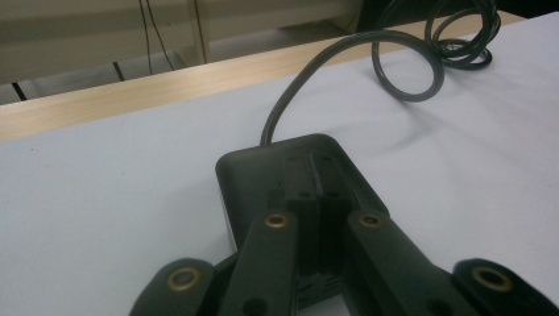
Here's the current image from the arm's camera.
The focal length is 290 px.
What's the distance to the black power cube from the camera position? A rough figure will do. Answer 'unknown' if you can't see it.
Roughly 4 inches from the viewpoint.
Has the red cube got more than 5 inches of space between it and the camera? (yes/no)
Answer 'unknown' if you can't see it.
unknown
